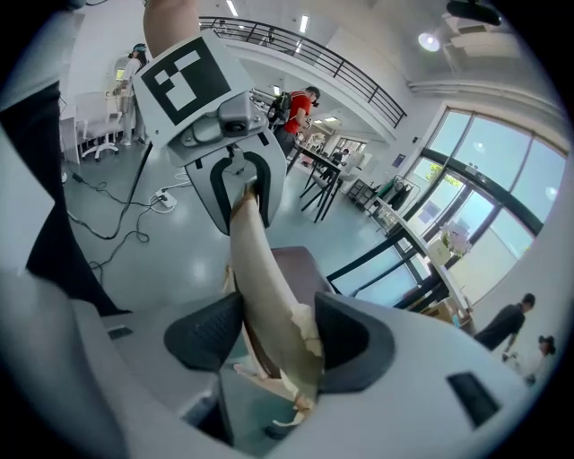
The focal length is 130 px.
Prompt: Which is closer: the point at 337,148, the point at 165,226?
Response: the point at 165,226

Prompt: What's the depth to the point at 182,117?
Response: 0.07 meters

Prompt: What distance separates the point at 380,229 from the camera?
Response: 3.17 meters

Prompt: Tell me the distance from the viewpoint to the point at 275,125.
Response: 1.36 meters

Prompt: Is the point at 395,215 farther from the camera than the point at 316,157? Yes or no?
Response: no

